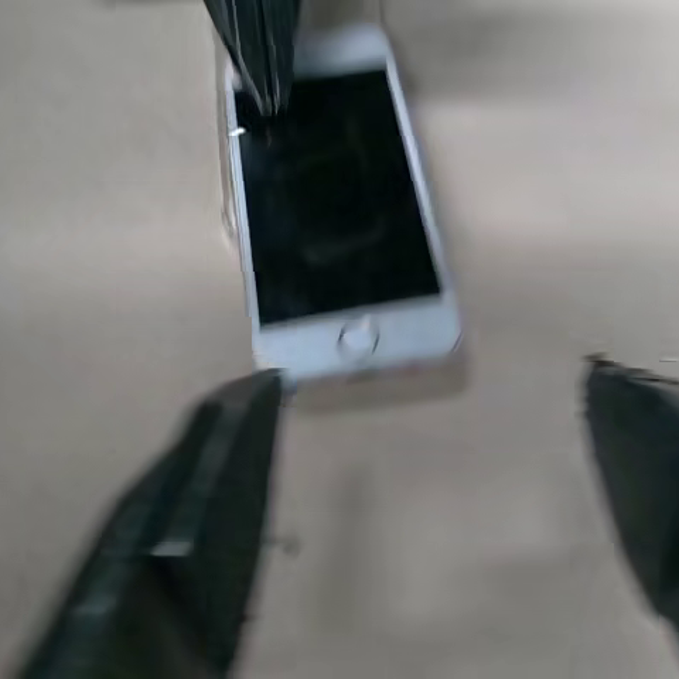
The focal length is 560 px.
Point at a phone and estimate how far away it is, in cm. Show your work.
Location: (335, 229)
Edge pixels: (232, 224), (426, 187)
Apparent span = √((426 - 232)² + (224 - 187)²) = 197 px
Actual span ≈ 5.9 cm
Depth = focal length × actual span / apparent span = 560 × 5.9 / 197 = 16.8 cm
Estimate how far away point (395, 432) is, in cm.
15.5
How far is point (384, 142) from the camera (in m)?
0.172
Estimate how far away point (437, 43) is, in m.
0.195
